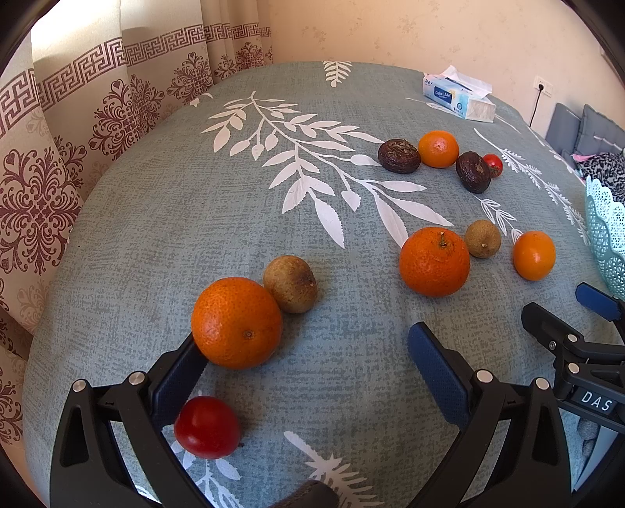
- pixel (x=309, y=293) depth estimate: 0.110 meters
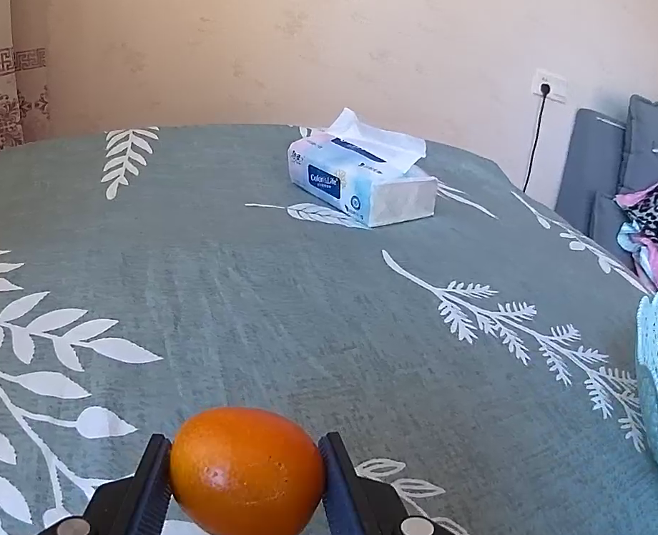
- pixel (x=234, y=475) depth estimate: 0.090 meters
